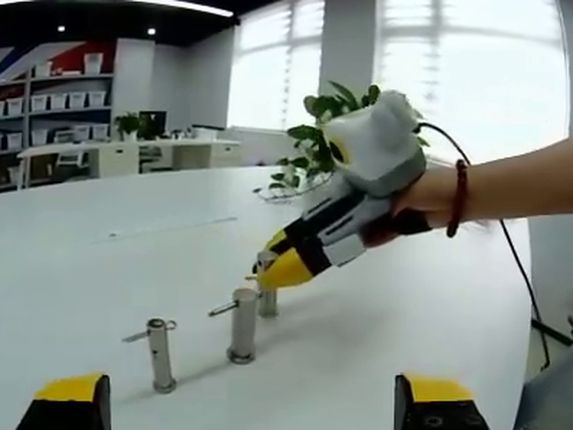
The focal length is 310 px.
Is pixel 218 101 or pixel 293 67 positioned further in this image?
pixel 218 101

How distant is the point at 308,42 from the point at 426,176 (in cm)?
357.1

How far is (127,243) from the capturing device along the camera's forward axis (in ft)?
1.461

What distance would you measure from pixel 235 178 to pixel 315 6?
3.101m

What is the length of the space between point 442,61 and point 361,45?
2.738 ft

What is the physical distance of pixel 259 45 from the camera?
3803 millimetres

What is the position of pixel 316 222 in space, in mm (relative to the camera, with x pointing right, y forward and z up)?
(29, 286, -7)

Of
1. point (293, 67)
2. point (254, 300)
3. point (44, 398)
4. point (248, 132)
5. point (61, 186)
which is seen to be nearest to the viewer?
point (44, 398)

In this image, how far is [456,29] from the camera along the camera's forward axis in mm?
1952

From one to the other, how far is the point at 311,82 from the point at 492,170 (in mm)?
3373

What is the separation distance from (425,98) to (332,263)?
2597 millimetres

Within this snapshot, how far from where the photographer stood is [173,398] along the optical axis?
0.187 m

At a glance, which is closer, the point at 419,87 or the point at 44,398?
the point at 44,398

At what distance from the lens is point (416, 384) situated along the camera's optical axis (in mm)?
92

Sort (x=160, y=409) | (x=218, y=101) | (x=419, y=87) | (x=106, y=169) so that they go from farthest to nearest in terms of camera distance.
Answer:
(x=218, y=101) > (x=106, y=169) > (x=419, y=87) > (x=160, y=409)

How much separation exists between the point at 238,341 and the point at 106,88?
214.51 inches

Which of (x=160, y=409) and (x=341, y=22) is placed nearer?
(x=160, y=409)

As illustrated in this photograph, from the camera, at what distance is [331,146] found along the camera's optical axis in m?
0.261

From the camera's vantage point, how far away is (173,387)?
0.646ft

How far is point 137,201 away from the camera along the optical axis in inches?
26.74

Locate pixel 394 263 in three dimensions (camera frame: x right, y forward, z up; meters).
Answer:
(0.189, 0.505, -0.080)

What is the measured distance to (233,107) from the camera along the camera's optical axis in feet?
14.355

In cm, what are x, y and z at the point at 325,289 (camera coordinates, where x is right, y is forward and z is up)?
(5.2, 38.8, -9.5)
